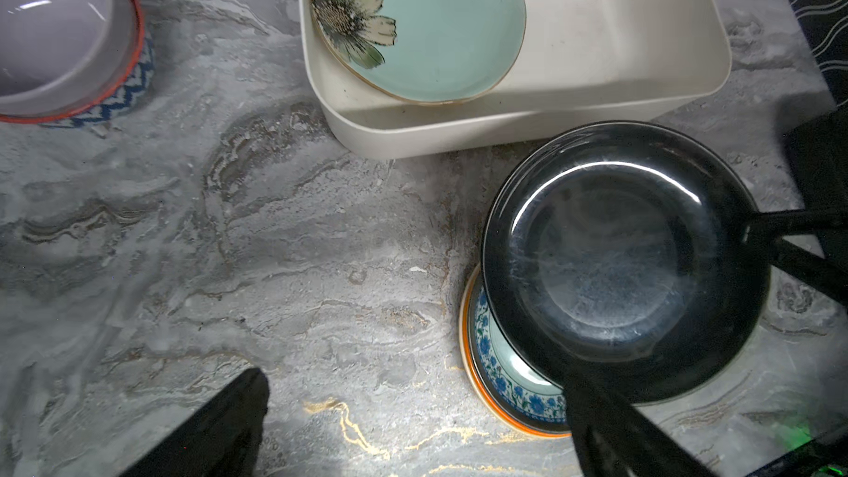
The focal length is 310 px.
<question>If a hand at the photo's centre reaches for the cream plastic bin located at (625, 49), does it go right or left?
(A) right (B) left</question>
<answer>A</answer>
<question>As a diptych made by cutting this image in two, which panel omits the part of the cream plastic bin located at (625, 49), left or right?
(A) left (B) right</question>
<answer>A</answer>
